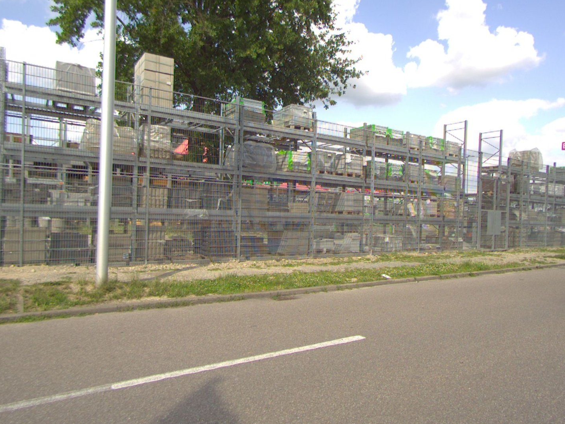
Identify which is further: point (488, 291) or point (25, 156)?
point (25, 156)

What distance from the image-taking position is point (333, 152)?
45.1 feet

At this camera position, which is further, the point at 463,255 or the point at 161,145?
the point at 463,255

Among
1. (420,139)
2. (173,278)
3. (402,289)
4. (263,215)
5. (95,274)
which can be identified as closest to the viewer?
(95,274)

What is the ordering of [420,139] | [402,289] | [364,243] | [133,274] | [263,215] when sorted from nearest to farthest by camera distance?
[133,274] < [402,289] < [263,215] < [364,243] < [420,139]

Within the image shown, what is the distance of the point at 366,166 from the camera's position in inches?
557

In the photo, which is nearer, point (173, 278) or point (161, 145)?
point (173, 278)

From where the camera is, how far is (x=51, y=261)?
8.55 meters

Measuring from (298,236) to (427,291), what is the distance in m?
4.96

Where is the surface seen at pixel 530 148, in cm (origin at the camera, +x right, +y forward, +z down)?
(1297, 2068, -319)

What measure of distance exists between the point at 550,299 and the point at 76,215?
971 centimetres

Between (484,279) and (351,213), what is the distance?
182 inches

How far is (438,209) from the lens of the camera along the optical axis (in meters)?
16.2

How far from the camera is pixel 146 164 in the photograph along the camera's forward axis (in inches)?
361

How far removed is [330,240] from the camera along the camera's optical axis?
43.5 feet

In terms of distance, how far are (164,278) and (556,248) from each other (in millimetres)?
18764

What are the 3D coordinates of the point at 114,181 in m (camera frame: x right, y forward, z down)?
(-4.01, 9.21, -0.70)

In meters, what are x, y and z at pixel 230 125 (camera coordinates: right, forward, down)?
(-1.38, 10.40, -2.23)

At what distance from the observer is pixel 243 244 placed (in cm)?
1123

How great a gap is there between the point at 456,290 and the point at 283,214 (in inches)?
214

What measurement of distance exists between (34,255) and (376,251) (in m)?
10.1

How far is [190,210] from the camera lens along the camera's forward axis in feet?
33.9

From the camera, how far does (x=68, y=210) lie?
8.85 m
